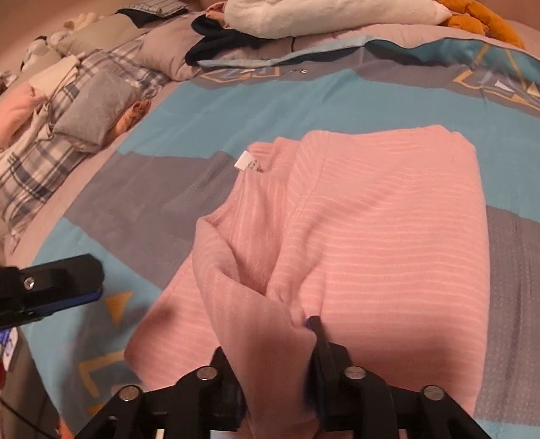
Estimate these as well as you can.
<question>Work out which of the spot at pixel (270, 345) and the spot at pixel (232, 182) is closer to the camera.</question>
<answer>spot at pixel (270, 345)</answer>
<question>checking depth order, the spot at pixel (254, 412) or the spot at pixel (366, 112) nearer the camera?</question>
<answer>spot at pixel (254, 412)</answer>
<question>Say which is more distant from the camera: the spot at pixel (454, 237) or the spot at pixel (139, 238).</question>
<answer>spot at pixel (139, 238)</answer>
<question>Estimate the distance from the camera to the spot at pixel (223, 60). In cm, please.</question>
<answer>63.7</answer>
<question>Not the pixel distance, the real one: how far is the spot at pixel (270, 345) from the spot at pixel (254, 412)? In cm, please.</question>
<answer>2.5</answer>
